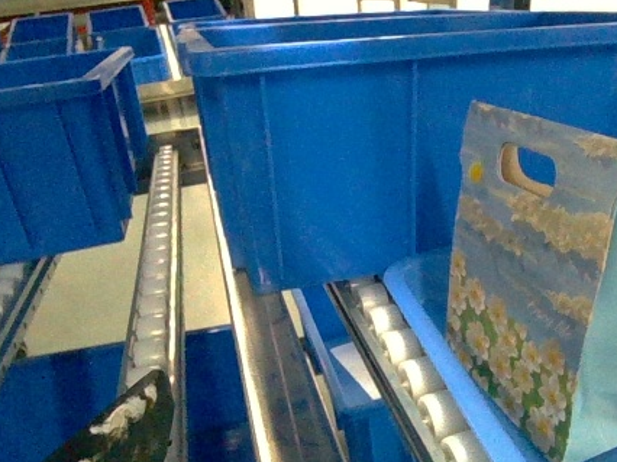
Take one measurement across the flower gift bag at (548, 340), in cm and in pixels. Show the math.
Physical size: about 15.7 cm
Endpoints: (544, 121), (551, 461)
Apparent size = sqrt((551 - 544)^2 + (461 - 121)^2) = 340 px
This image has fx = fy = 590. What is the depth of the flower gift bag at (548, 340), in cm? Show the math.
Depth = focal length * physical size / apparent size = 590 * 15.7 / 340 = 27.2 cm
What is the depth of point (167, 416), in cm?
10.0
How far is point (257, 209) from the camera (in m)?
0.390
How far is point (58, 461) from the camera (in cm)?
7.5
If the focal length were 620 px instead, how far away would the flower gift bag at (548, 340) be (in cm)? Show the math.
Depth = focal length * physical size / apparent size = 620 * 15.7 / 340 = 28.6 cm
